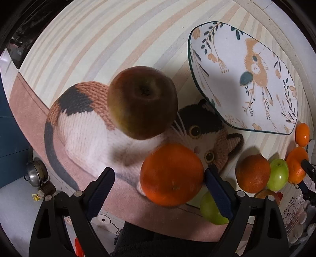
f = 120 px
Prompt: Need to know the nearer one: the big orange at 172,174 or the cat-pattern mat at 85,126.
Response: big orange

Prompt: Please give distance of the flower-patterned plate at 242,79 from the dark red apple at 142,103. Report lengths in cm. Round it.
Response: 15

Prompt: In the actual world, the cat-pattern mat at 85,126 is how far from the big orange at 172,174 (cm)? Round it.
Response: 12

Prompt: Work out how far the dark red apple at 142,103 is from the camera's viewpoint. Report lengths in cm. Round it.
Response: 8

